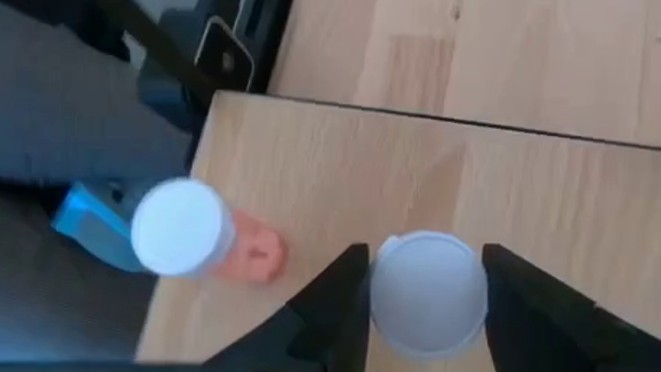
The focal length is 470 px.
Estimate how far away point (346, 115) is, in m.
0.20
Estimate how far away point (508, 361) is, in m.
0.09
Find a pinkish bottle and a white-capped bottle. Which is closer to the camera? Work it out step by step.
Pinkish bottle: at (198, 236), depth ≈ 12.5 cm
White-capped bottle: at (427, 297), depth ≈ 10.3 cm
Comparison: 10.3 < 12.5
Closer: white-capped bottle
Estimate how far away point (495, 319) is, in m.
0.09
